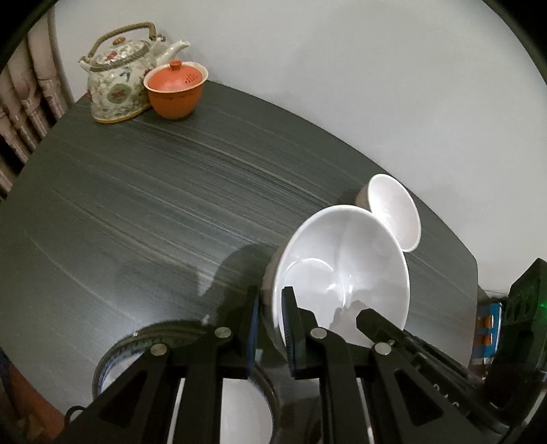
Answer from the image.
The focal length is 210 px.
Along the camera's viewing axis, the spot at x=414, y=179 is 325 millimeters out.
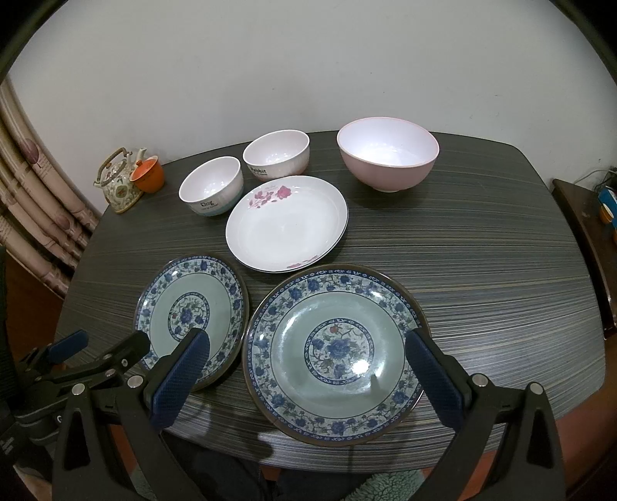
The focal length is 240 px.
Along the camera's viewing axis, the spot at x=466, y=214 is 302 millimeters out.
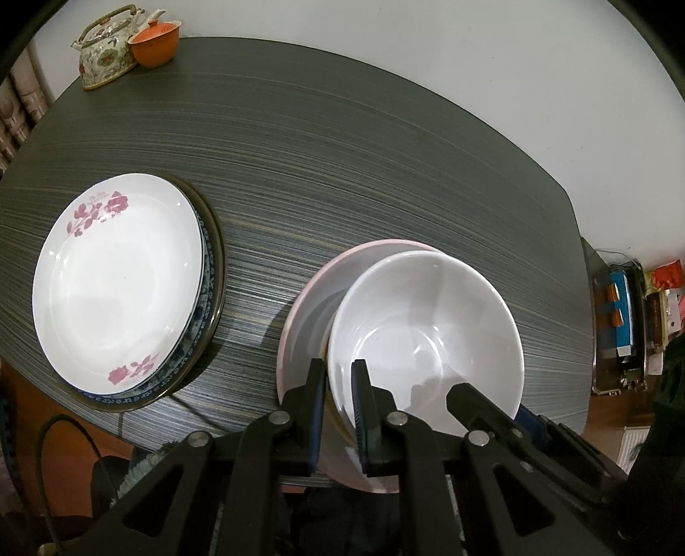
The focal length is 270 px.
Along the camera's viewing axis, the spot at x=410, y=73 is 363 millimeters out.
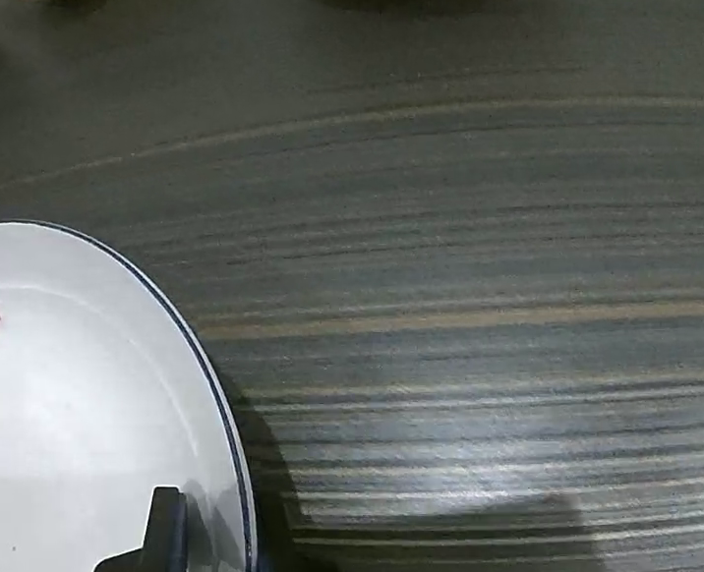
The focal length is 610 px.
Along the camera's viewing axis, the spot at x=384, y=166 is 188 millimeters out.
